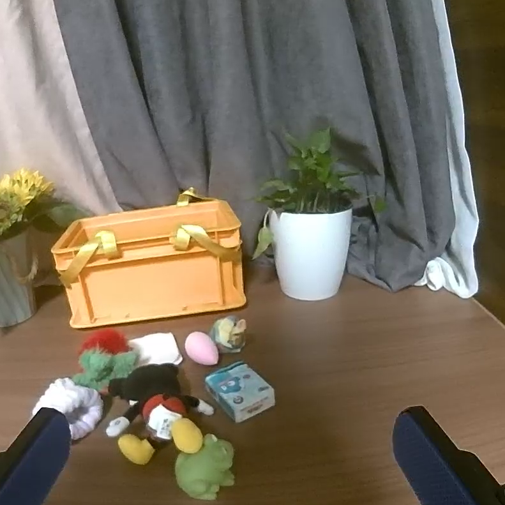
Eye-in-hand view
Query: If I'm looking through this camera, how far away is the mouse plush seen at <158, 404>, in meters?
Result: Looks like 0.365 m.
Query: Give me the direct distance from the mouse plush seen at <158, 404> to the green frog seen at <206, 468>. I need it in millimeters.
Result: 79 mm
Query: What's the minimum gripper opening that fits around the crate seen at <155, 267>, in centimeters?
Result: Something like 28.3 cm.
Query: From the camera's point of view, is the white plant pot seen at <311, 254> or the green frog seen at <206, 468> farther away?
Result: The white plant pot sits farther back.
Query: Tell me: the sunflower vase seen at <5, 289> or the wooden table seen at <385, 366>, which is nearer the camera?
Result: That would be the wooden table.
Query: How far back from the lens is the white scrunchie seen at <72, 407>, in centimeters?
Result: About 38.6 cm from the camera.
